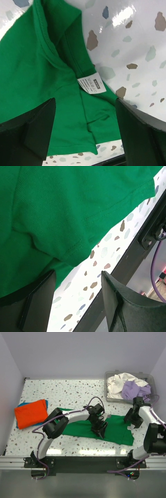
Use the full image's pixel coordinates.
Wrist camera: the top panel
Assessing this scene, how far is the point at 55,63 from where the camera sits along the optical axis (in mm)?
157

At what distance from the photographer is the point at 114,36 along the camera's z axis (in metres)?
0.149

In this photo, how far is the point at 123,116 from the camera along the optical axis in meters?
0.117

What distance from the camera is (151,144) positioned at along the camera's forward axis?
2.62 inches

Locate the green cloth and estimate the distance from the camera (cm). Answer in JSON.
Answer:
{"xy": [14, 83], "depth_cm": 17.4}

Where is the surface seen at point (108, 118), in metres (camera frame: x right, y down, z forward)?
(0.041, 0.058, 0.221)

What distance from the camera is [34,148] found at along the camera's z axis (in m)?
0.089

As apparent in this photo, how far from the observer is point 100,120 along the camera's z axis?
22.5cm

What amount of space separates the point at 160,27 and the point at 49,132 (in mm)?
156

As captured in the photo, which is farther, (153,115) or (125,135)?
(153,115)

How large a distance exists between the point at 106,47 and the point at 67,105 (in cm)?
10.1

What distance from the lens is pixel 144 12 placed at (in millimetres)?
135

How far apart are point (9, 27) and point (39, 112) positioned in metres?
0.102

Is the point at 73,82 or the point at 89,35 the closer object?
the point at 89,35

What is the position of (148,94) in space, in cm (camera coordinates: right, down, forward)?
(9.7, 1.7, 19.8)

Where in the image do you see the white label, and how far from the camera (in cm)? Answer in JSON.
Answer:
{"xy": [91, 83], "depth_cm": 18.2}

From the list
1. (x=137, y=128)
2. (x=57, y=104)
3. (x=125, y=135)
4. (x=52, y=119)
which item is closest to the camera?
(x=137, y=128)

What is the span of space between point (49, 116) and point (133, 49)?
11.8 centimetres

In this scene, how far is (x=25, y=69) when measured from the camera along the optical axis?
164 mm
